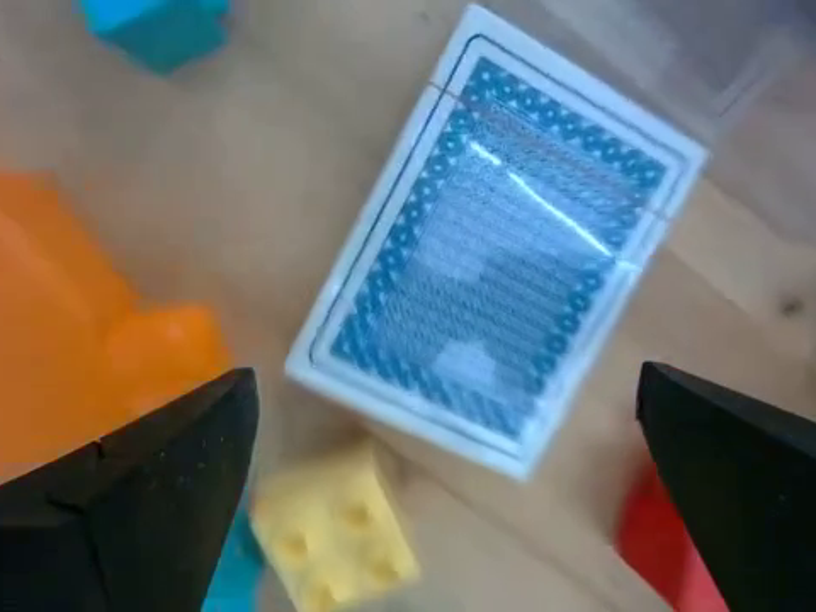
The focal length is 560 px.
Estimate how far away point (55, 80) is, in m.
0.131
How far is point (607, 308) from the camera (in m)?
0.139
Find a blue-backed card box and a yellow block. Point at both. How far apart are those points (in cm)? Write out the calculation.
Blue-backed card box: pixel (497, 279), depth ≈ 13.5 cm
Yellow block: pixel (327, 536), depth ≈ 13.5 cm
Difference in the image plane ≈ 7.5 cm
Depth difference = 13.5 − 13.5 = 0.0 cm
Distance = √(difference in the image plane² + depth difference²) = √(7.5² + 0.0²) = 7.5 cm
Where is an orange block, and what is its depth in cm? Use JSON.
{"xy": [5, 340], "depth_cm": 11.1}
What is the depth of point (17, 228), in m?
0.112
